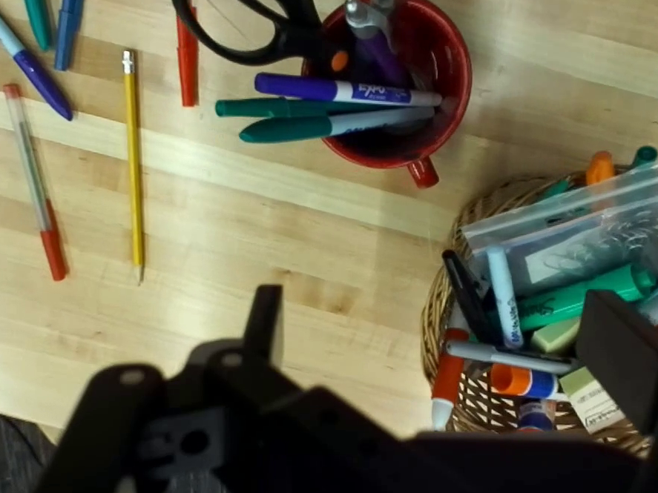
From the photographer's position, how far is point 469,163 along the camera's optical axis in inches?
14.90

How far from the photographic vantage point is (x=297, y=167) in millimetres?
391

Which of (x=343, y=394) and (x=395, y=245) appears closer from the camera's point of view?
(x=395, y=245)

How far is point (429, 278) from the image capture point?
40.9 cm

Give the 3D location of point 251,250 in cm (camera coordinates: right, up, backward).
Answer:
(-5.9, -0.3, -41.6)

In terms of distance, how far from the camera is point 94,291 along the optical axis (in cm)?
44.0

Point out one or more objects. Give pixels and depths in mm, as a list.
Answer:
- purple marker [297, 85]: 272 mm
- plastic bag [601, 232]: 262 mm
- yellow pencil [134, 173]: 397 mm
- light-blue barrel [363, 121]: 305 mm
- light-blue marker [502, 295]: 266 mm

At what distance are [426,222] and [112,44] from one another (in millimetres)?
250

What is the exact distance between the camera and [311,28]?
263 mm

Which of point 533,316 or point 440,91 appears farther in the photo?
point 440,91

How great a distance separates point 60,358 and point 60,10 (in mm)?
275

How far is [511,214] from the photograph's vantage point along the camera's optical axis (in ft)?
0.80

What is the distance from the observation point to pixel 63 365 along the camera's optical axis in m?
0.47

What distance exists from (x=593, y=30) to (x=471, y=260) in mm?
185

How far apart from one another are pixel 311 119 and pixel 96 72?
0.19 m

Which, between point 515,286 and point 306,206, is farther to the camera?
point 306,206

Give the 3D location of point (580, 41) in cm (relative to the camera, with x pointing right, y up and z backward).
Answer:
(16.1, 13.2, -34.7)

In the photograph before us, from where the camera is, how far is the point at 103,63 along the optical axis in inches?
14.91
